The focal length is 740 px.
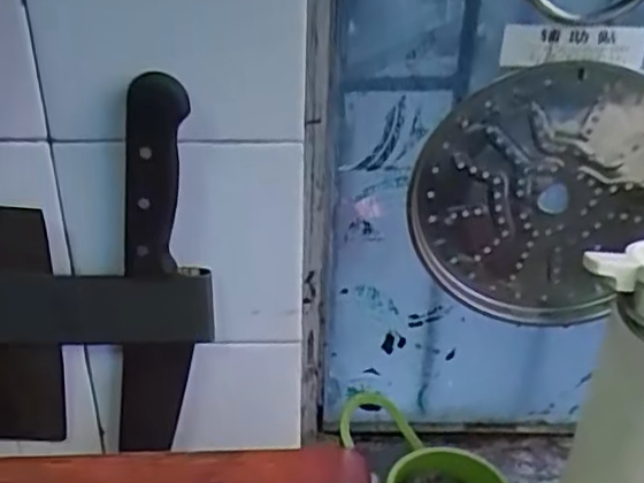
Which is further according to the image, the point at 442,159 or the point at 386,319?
the point at 386,319

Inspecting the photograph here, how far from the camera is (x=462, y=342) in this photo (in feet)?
2.243

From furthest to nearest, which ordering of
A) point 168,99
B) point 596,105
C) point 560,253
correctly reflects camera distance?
point 560,253 → point 596,105 → point 168,99

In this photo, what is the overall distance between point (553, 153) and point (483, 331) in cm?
17.9

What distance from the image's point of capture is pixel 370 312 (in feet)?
2.191

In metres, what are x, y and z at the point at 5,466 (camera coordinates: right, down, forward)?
(-0.167, 0.119, 0.385)

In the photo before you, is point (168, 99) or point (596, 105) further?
point (596, 105)

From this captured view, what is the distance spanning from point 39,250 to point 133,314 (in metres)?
0.072

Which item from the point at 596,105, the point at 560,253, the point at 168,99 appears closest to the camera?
the point at 168,99

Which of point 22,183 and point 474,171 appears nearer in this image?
point 22,183

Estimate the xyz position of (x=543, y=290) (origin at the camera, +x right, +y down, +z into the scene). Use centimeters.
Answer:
(19.3, 4.3, 64.5)

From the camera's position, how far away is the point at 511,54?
0.580 m

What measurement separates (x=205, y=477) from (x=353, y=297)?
0.960 feet

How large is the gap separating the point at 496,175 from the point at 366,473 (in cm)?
28.5

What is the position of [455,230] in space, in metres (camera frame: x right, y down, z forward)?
(0.112, -0.009, 0.622)

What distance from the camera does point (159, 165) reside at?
0.419 meters

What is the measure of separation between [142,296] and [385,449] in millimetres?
341

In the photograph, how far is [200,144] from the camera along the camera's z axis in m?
0.437

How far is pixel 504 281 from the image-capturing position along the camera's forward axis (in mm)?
644

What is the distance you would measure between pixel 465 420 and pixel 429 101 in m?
0.332

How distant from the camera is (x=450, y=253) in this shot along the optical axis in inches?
24.87

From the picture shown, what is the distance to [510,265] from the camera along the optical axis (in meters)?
0.635

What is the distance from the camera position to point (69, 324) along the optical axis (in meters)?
0.490
